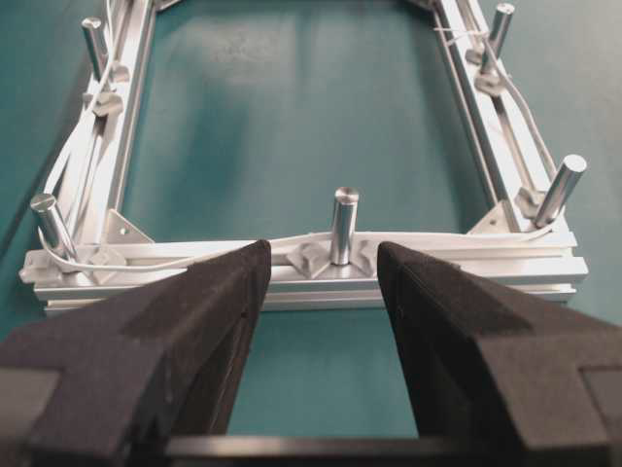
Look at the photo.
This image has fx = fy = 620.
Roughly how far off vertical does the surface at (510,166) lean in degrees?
80

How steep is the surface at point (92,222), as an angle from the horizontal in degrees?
11

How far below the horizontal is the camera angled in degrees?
51

